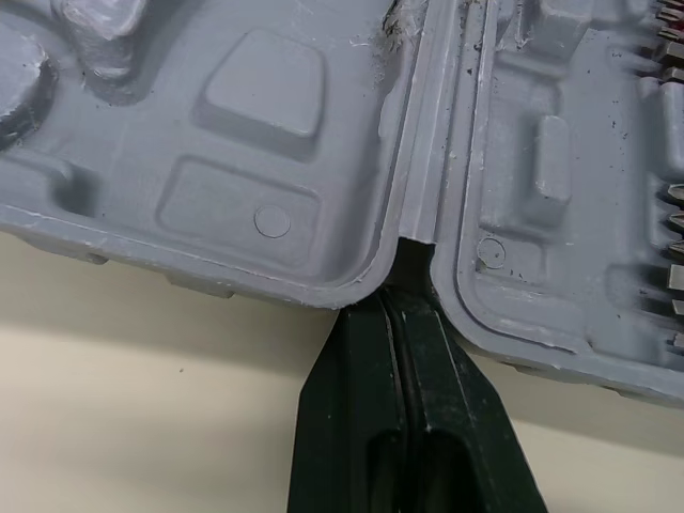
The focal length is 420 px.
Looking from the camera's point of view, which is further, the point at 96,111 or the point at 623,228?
the point at 623,228

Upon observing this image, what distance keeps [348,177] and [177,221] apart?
0.04m

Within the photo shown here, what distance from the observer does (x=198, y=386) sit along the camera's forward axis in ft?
0.29

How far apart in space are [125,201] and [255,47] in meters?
0.05

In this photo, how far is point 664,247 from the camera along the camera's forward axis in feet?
0.36

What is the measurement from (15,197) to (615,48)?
0.536 ft

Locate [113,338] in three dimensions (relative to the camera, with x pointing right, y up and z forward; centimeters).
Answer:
(-5.0, -1.8, 8.9)

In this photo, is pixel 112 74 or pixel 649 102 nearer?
pixel 112 74

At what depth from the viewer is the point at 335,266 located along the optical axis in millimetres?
87

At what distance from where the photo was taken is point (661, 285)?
0.350ft

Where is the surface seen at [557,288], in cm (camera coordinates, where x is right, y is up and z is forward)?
(5.1, -0.8, 10.1)

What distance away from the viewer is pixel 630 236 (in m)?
0.11

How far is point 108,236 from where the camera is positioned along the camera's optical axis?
68 millimetres

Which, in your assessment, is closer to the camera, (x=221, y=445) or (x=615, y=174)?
(x=221, y=445)

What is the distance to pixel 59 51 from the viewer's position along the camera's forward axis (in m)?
0.09

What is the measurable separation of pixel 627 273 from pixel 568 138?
3.8 centimetres

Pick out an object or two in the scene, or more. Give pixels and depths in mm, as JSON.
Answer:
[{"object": "table", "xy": [129, 429], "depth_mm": 84}, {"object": "tool case", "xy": [268, 160], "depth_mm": 96}]

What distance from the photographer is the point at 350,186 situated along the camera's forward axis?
3.84 inches
